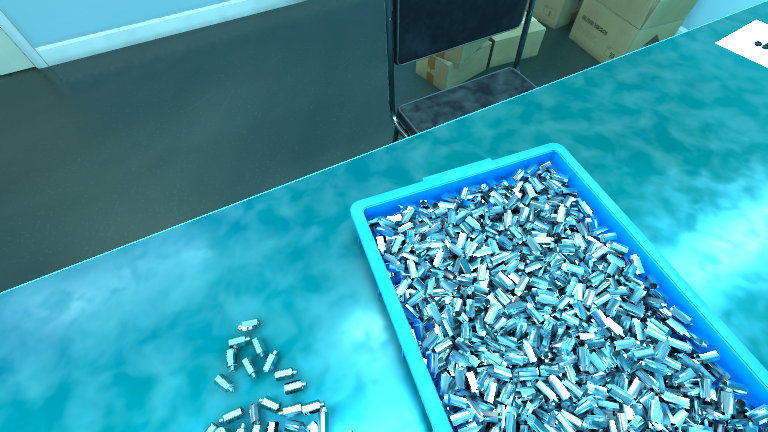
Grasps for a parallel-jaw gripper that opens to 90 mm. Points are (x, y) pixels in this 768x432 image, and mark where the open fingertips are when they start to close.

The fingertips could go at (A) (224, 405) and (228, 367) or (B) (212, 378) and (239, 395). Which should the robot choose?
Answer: B

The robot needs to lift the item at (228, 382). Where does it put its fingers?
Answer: [[213, 376], [241, 393]]

